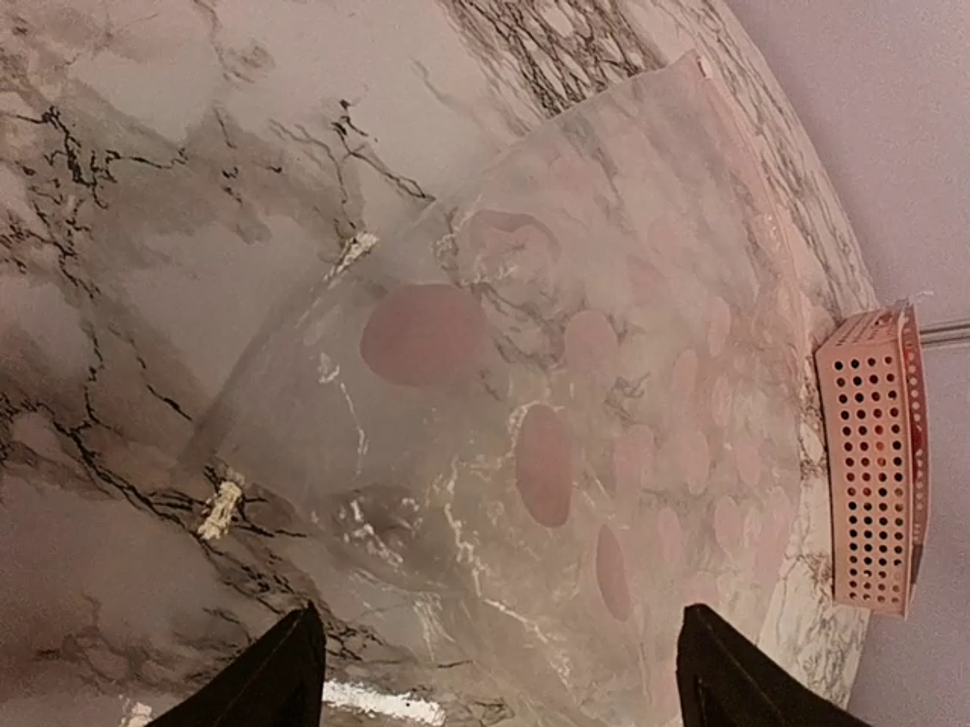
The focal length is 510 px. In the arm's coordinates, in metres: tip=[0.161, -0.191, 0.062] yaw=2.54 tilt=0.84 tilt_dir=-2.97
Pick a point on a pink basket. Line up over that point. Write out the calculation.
Pink basket: pixel (870, 362)
Going straight down, the gripper lands at: (375, 575)
Offset right in the image ≈ 0.396 m
Offset up in the image ≈ 0.086 m
Image right, in the arm's axes = (cos(yaw), sin(yaw)) = (cos(2.54), sin(2.54)) = (-0.824, 0.566)
Image up, in the arm's axes = (-sin(yaw), cos(yaw)) = (-0.566, -0.824)
Move = offset right × image right + offset up × image up = 0.396 × (-0.824, 0.566) + 0.086 × (-0.566, -0.824) = (-0.375, 0.153) m
New position = tip + move = (0.161, -0.191) + (-0.375, 0.153) = (-0.214, -0.038) m
Distance to move = √((-0.375)² + 0.153²) = 0.405 m
Lined up before the move (within 0.02 m)? 0.405 ≥ 0.02, so no
